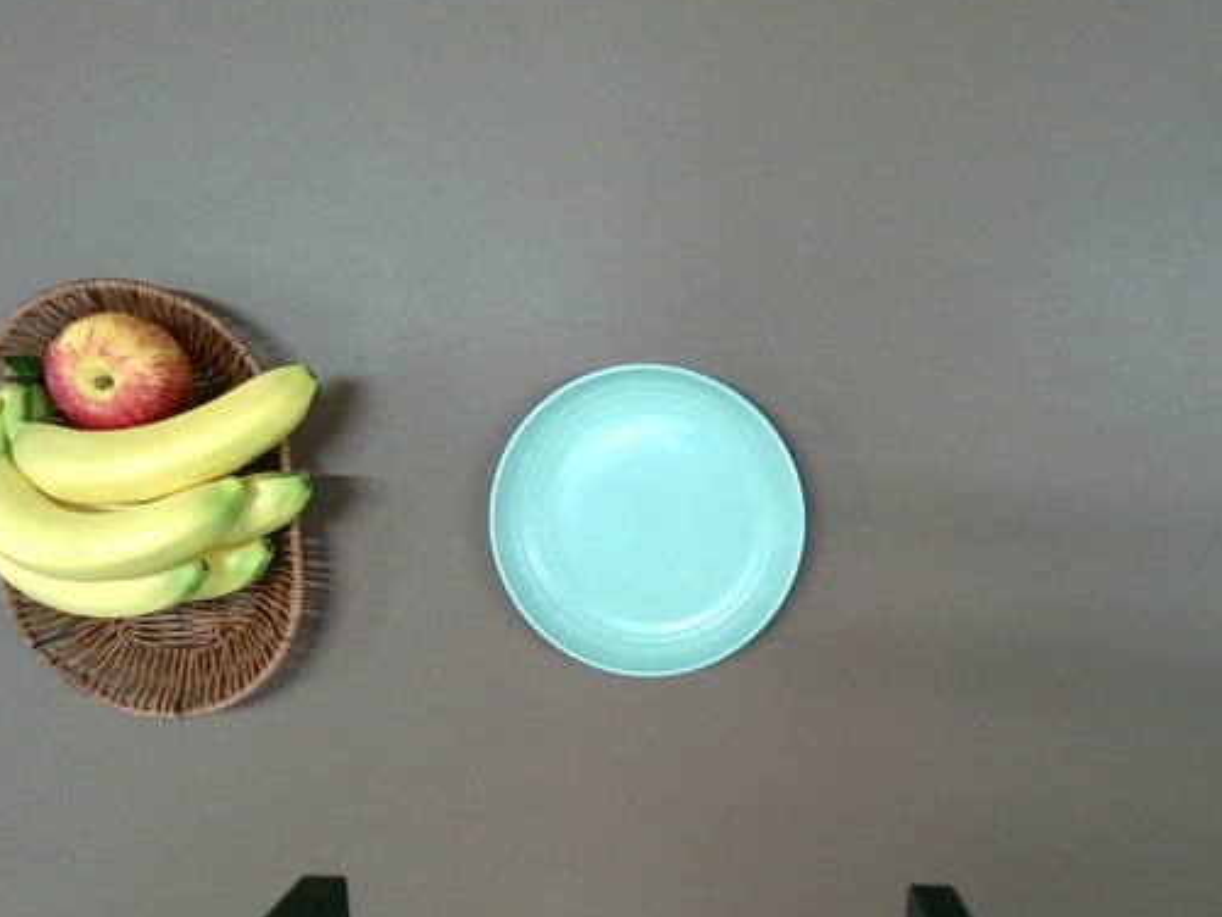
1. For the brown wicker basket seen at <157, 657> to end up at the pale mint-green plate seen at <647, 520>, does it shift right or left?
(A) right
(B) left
A
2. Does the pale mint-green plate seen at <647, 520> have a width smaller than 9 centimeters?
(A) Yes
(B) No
B
